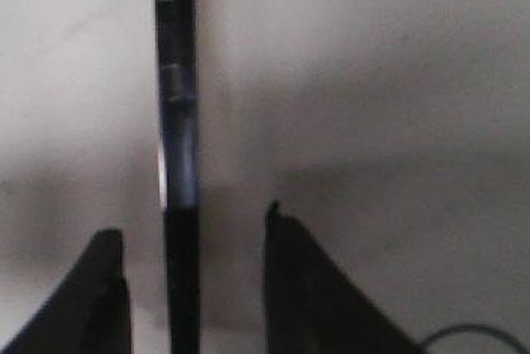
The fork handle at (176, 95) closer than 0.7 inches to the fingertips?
no
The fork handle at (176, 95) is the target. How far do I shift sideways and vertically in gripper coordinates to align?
0.2 inches left and 0.9 inches up
